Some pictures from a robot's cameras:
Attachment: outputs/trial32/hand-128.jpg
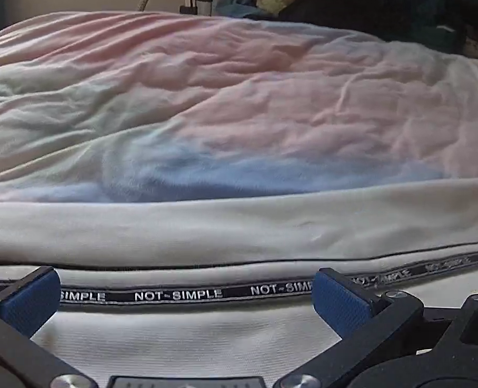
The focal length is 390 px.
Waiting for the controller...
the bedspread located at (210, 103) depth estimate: 15 in
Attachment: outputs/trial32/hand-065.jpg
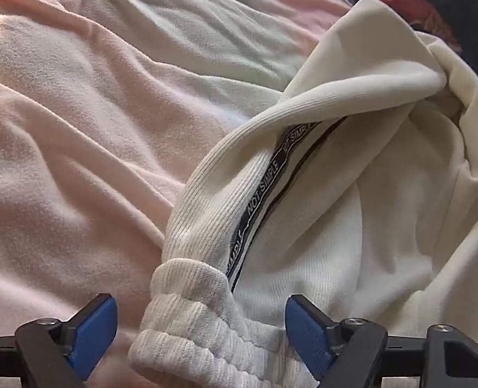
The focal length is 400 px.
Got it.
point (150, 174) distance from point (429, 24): 53 in
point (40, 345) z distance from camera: 3 in
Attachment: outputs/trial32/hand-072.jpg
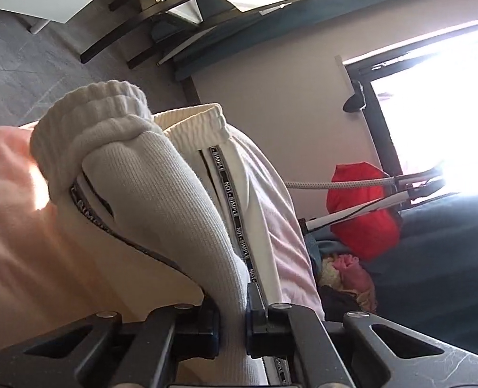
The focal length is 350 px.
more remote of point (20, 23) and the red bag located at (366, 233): the red bag located at (366, 233)
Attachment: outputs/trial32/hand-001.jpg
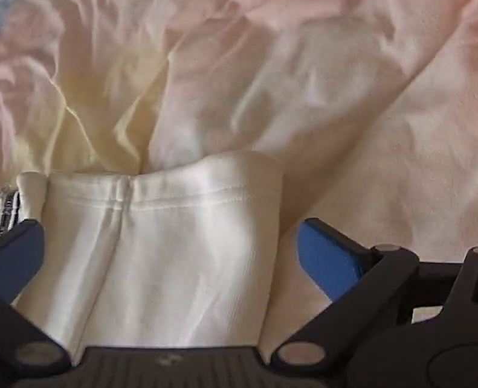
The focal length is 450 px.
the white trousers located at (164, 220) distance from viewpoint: 10 in
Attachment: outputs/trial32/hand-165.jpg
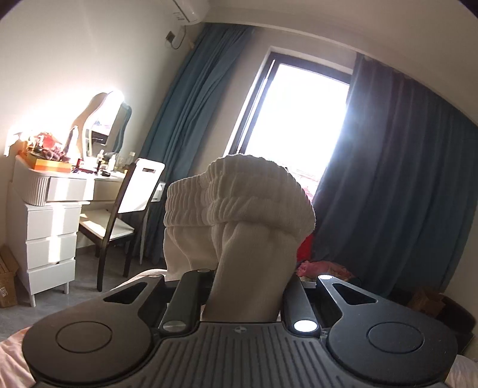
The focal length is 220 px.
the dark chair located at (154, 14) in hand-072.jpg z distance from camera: 43 in
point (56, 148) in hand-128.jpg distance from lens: 12 in
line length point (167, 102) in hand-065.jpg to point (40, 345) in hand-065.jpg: 7 in
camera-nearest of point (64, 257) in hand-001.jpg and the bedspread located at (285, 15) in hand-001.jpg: the bedspread located at (285, 15) in hand-001.jpg
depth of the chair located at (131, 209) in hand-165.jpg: 52 in
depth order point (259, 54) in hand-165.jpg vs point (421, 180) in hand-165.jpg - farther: point (259, 54) in hand-165.jpg
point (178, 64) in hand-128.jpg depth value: 17 in
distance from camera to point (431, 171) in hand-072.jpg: 44 in
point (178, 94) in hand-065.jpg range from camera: 10 in
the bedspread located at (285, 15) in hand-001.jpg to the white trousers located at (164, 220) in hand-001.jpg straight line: 6 in
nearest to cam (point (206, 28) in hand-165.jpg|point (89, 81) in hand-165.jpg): point (89, 81) in hand-165.jpg
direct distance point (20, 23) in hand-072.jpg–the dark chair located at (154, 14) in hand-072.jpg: 19 in
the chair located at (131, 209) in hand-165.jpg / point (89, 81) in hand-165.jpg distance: 37 in
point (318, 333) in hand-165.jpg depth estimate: 2 in
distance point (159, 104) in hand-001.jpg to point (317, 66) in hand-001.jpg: 5 in
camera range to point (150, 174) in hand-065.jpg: 8 in
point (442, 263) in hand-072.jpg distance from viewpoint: 60 in
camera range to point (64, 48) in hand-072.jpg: 45 in
